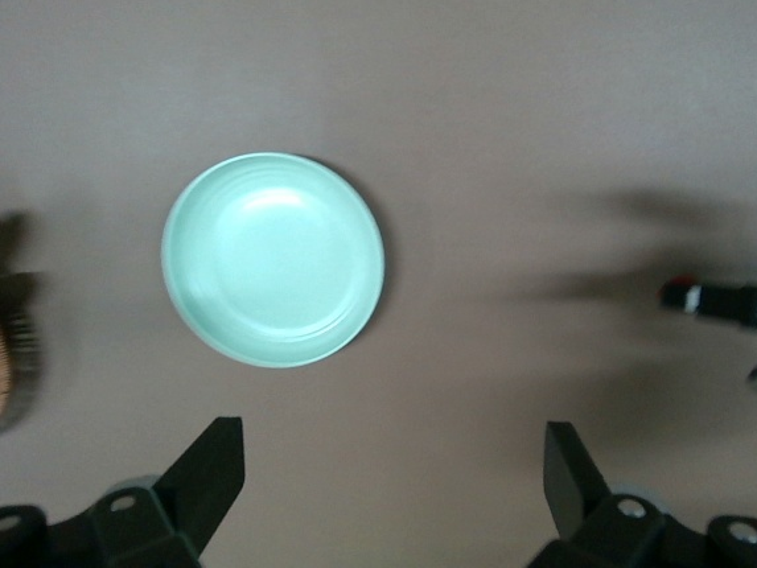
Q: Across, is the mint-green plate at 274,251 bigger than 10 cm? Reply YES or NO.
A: YES
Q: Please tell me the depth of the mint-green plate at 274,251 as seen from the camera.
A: 0.480 m, roughly.
